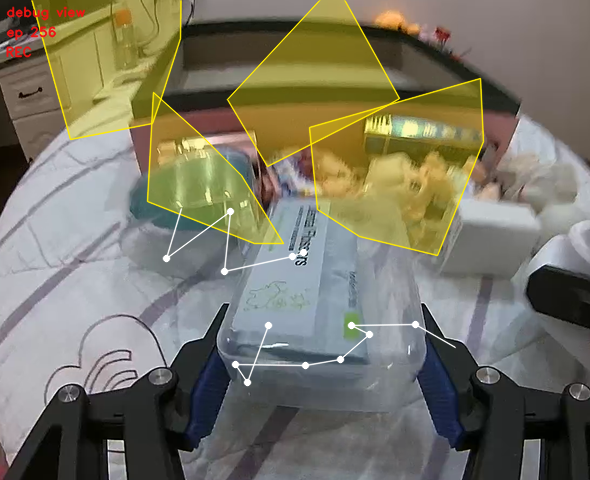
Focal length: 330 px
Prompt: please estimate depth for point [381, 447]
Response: About 100 millimeters

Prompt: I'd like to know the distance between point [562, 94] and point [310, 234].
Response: About 2149 millimeters

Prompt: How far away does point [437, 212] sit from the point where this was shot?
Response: About 166 millimeters

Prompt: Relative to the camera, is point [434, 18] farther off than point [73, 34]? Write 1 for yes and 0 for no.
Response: 1

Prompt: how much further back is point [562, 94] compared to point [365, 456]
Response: About 1250 millimeters

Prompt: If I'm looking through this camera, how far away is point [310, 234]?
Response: About 126 millimeters

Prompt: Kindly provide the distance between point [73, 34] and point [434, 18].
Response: About 1429 millimeters

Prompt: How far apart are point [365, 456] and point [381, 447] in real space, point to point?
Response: About 7 millimeters

